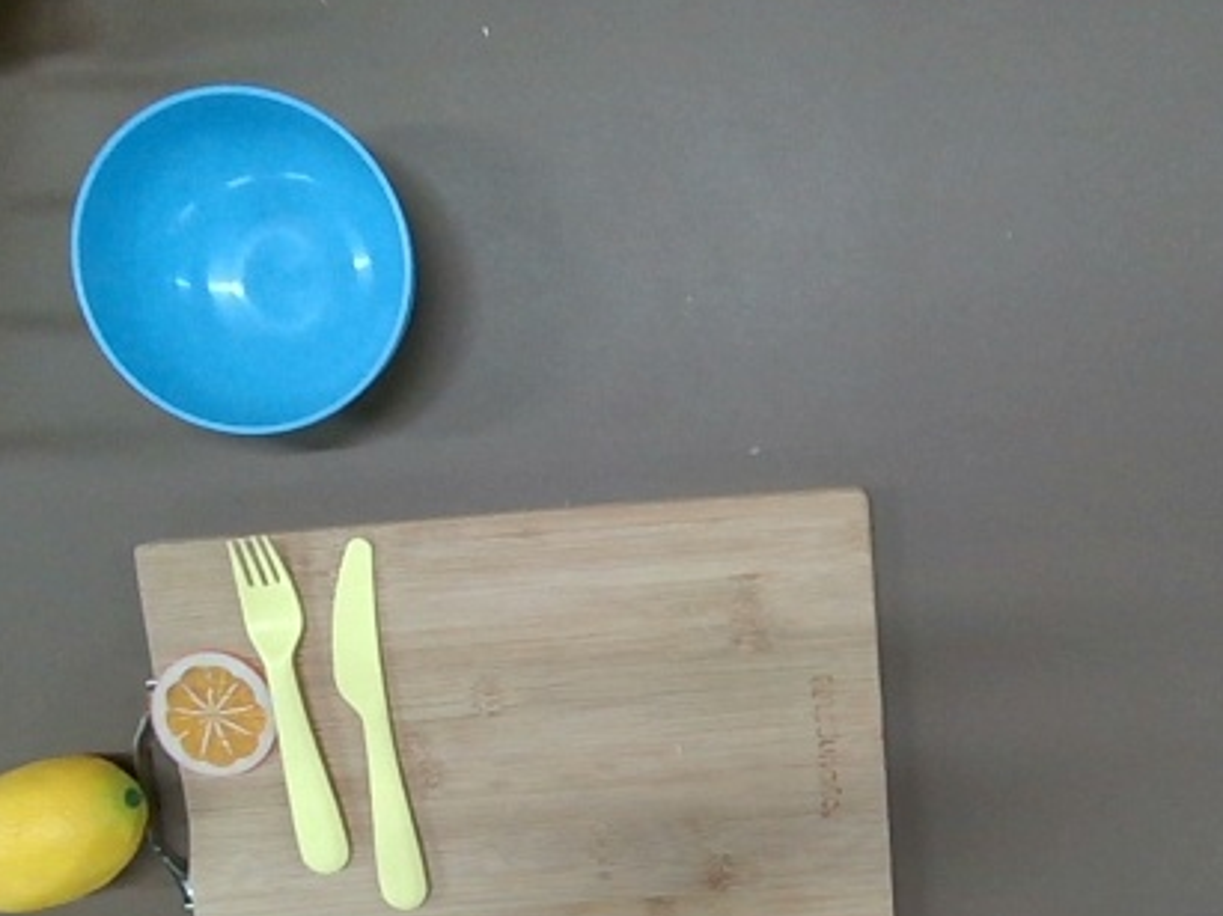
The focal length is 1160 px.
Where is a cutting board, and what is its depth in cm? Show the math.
Location: (632, 691)
Edges: (186, 785), (883, 737)
Size in the image = √((883 − 186)² + (785 − 737)²) = 699 px
True size ≈ 32.3 cm
Depth = focal length × true size ÷ size in the image = 1160 × 32.3 ÷ 699 = 53.6 cm
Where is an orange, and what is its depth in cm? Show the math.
Location: (209, 712)
Edges: (212, 652), (212, 774)
Size in the image = 774 − 652 = 122 px
True size ≈ 5.7 cm
Depth = focal length × true size ÷ size in the image = 1160 × 5.7 ÷ 122 = 54.2 cm
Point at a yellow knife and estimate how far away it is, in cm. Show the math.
Location: (355, 608)
Edges: (343, 553), (402, 908)
Size in the image = √((402 − 343)² + (908 − 553)²) = 360 px
True size ≈ 16.8 cm
Depth = focal length × true size ÷ size in the image = 1160 × 16.8 ÷ 360 = 54.1 cm
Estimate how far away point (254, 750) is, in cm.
52.6
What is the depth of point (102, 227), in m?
0.457
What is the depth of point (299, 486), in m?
0.523
